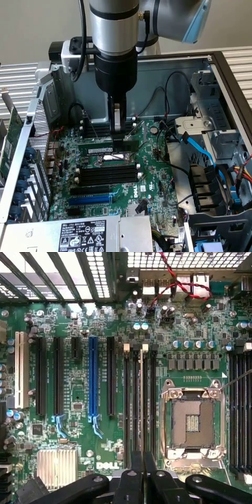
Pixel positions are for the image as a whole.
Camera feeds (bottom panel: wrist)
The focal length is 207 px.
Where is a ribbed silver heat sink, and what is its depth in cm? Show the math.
Location: (56, 467)
Edges: (37, 468), (77, 468)
Apparent size = 77 − 37 = 40 px
True size ≈ 4.6 cm
Distance = focal length × true size ÷ apparent size = 207 × 4.6 ÷ 40 = 23.8 cm
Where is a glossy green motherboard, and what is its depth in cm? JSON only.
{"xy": [78, 331], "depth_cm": 24.5}
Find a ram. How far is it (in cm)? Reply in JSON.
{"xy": [141, 399], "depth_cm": 22.7}
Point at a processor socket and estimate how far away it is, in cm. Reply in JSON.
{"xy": [192, 425], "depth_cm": 24.3}
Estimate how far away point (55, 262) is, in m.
0.164
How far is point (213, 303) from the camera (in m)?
0.246
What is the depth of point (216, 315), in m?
0.246
